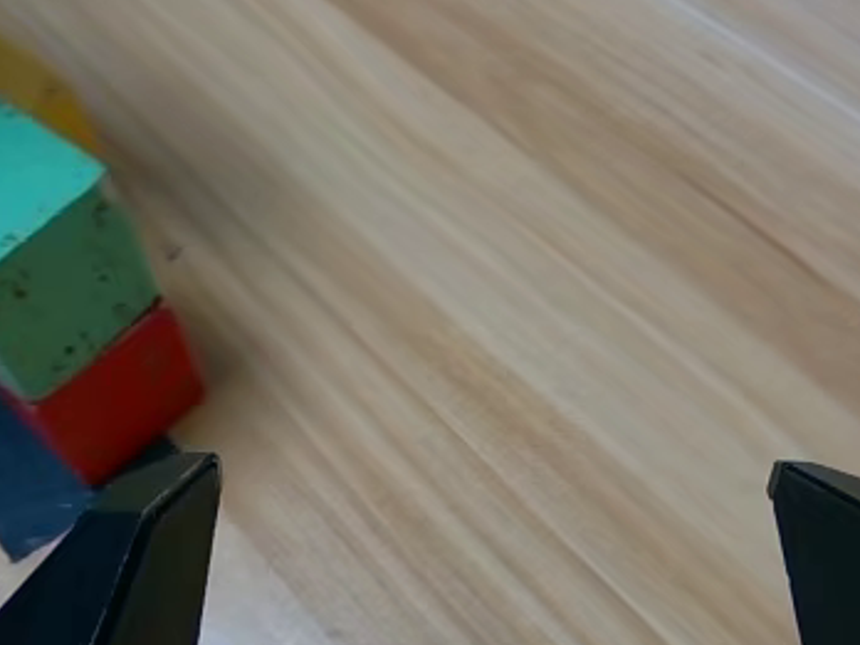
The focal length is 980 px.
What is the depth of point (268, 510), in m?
0.242
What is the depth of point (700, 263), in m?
0.276
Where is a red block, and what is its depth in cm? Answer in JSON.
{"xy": [107, 413], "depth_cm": 23.2}
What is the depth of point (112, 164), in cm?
30.9
